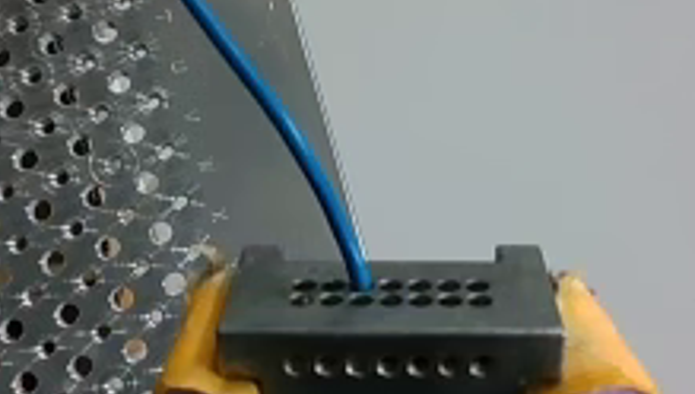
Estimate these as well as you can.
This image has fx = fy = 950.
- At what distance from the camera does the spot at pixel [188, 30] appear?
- roughly 37.1 cm
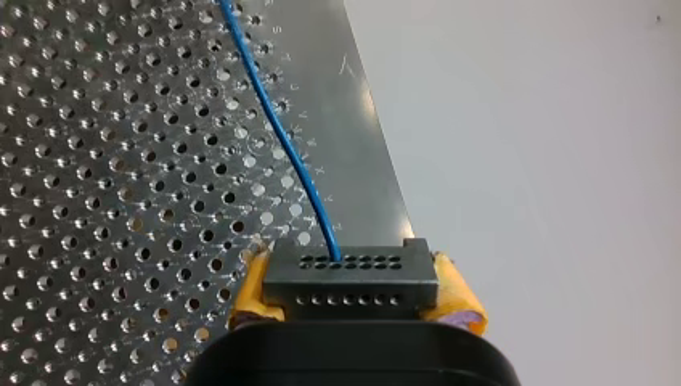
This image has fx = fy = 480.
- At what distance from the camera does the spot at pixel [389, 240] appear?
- roughly 32.7 cm
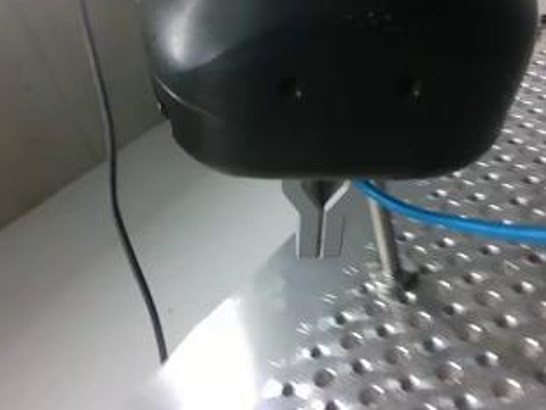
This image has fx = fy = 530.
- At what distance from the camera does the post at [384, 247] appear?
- roughly 22.2 cm
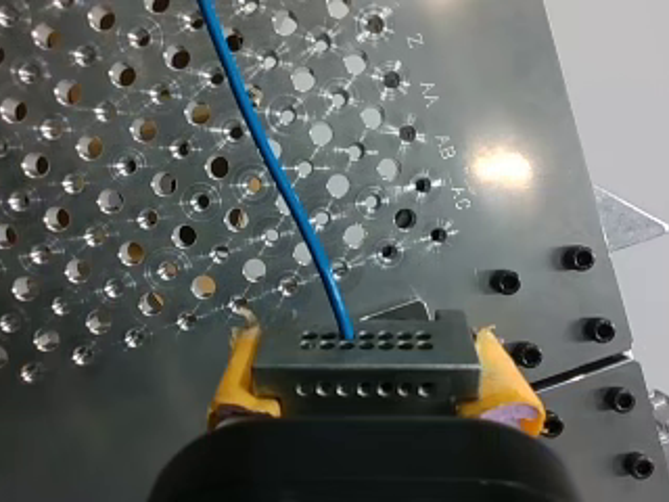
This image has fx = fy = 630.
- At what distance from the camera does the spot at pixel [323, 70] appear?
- roughly 22.8 cm
